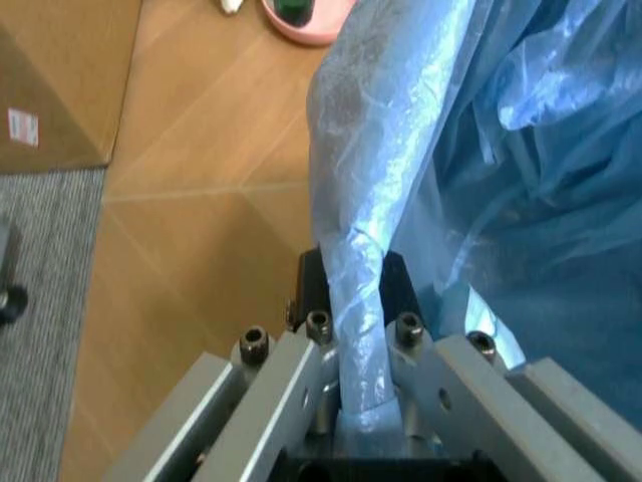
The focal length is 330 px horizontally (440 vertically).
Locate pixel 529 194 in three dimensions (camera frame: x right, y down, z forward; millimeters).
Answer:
(133, -23, 204)

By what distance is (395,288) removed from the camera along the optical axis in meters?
0.111

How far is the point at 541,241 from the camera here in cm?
21.4

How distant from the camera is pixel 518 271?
22.9 cm

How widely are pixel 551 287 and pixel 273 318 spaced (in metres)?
0.314

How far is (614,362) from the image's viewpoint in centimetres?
18.8

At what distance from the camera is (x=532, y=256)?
8.69 inches

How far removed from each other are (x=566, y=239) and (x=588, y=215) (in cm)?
1.7

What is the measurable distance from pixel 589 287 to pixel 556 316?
0.024m

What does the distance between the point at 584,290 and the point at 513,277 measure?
4.0cm

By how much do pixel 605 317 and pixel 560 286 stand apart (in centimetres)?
2.6

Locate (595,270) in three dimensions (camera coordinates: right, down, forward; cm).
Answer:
(16.8, 1.3, 19.5)

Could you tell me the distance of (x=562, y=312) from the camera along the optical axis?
0.212m

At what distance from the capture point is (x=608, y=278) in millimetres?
190

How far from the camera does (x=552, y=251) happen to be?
211 millimetres

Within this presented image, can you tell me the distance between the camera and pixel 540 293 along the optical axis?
221mm

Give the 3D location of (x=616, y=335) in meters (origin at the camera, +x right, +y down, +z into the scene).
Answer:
(0.173, 0.041, 0.188)
